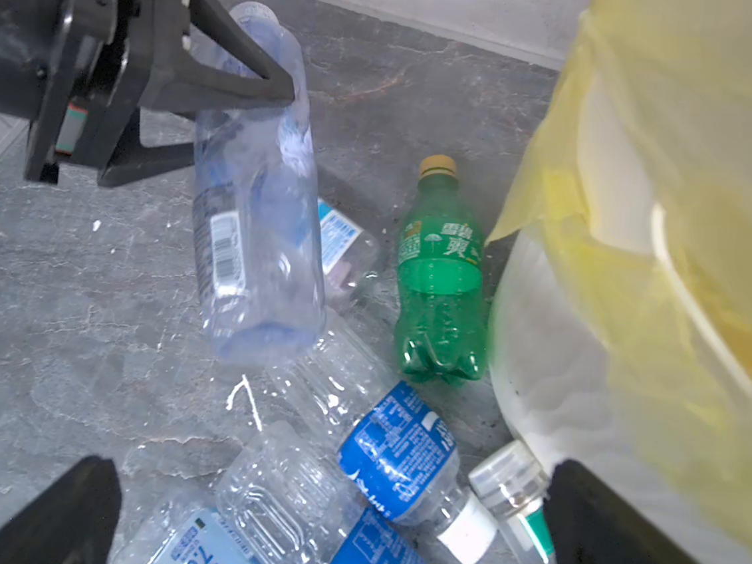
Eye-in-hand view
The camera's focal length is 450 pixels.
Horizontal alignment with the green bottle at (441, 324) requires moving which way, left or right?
right
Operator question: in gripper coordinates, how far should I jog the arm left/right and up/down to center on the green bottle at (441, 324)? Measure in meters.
0.074 meters to the right / 0.097 meters down
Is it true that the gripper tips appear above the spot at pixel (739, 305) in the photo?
no
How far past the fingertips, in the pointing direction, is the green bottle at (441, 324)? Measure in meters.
0.168 meters
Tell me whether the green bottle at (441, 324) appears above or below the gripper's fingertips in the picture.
above
